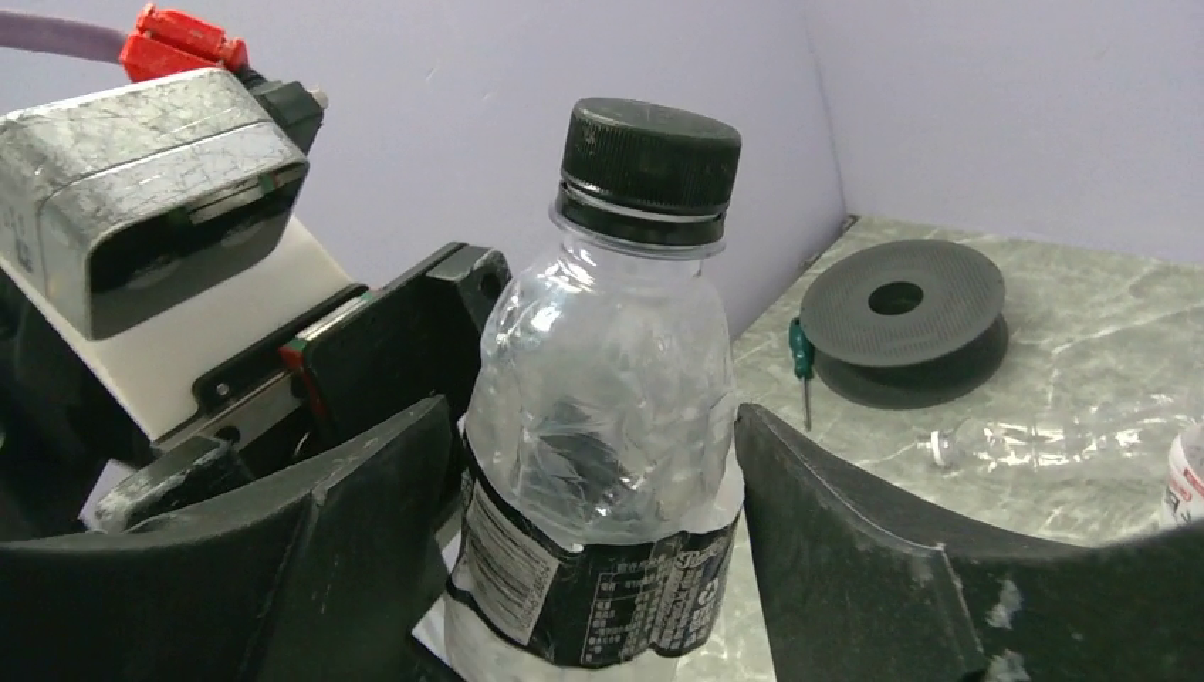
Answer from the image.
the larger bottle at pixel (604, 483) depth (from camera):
4.2 in
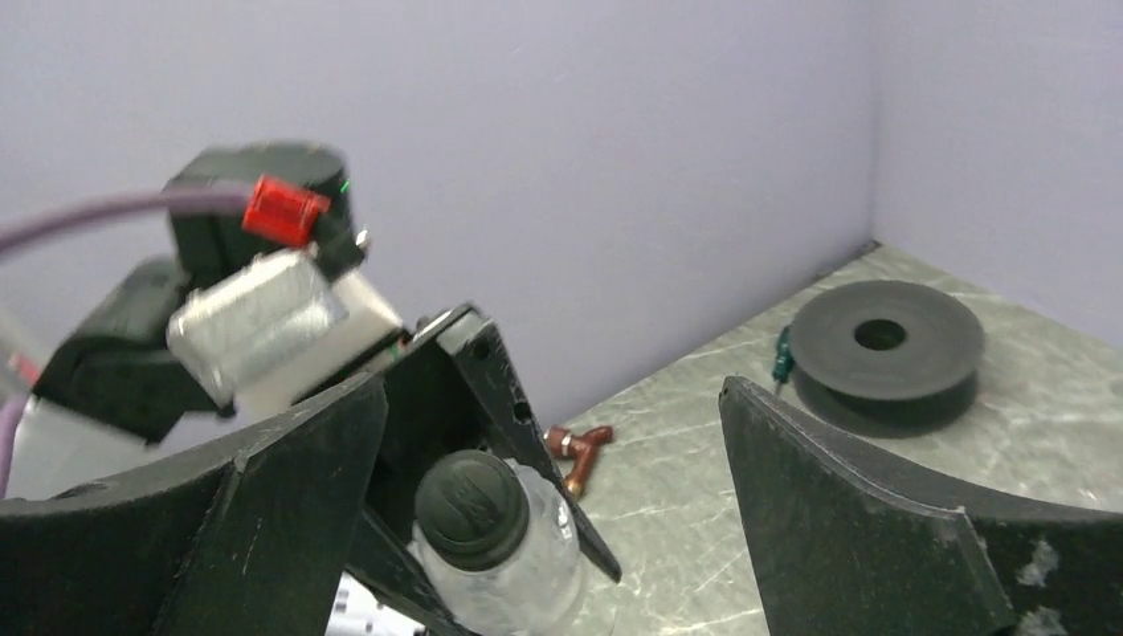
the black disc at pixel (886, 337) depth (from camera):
26.4 in
